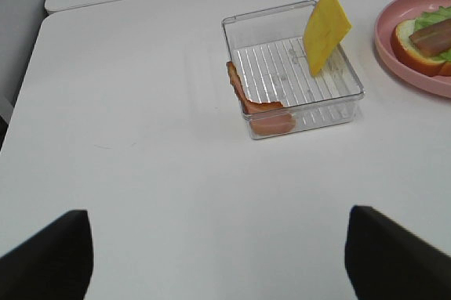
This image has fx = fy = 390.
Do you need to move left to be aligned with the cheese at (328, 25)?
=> nope
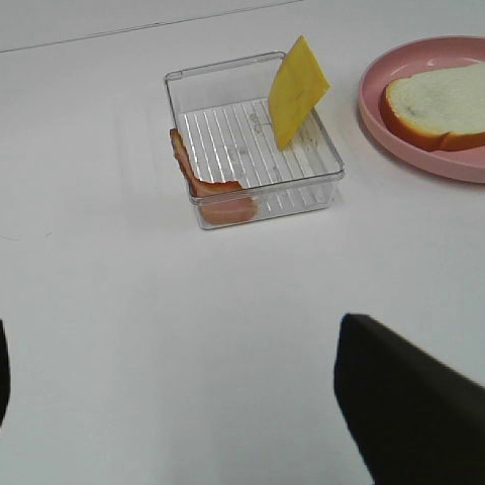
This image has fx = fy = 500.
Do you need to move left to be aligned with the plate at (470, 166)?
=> nope
